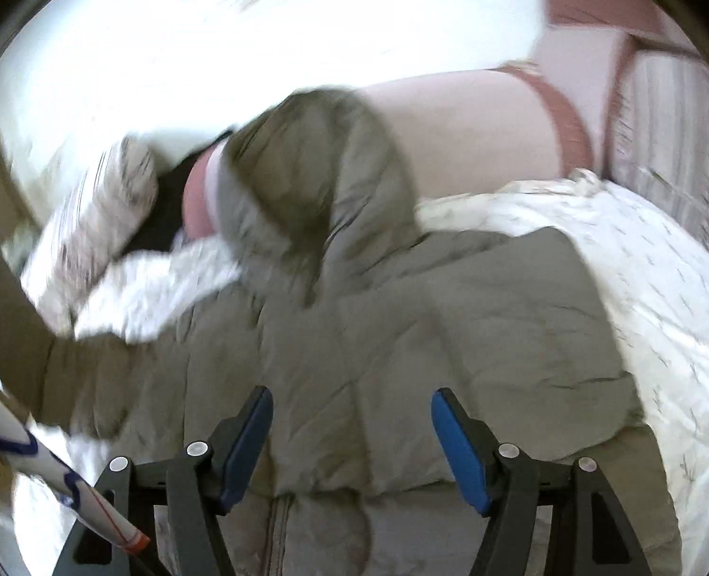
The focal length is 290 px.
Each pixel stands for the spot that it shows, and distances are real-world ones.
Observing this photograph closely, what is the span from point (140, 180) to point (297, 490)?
63.9cm

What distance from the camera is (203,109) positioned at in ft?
1.91

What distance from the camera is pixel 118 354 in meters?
0.28

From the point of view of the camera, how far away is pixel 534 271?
7.79 inches

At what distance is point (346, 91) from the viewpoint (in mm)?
333

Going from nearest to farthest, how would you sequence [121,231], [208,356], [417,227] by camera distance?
[208,356], [417,227], [121,231]

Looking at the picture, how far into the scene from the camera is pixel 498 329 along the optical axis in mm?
179

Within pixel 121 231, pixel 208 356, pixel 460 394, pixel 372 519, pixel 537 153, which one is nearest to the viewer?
pixel 372 519

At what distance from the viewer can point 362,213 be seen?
0.31 meters

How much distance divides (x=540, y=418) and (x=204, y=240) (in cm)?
56.7

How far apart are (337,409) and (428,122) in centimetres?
41.9

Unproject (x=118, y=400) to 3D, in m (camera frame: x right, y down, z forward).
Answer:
(-0.277, 0.123, 0.238)

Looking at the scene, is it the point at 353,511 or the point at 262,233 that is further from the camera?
the point at 262,233

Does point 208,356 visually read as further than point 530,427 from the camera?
Yes

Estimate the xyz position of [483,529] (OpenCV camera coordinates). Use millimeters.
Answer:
(70, 125, 103)

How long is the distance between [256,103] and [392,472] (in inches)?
30.35

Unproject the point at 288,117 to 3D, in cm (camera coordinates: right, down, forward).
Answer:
(-9.2, -24.8, 36.1)

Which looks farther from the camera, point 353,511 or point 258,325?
point 258,325

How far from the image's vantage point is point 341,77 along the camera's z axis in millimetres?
560

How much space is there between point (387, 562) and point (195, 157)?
2.571 feet

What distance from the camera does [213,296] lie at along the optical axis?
1.201 ft

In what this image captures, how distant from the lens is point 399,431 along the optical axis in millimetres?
168

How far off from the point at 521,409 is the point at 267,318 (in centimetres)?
24.8
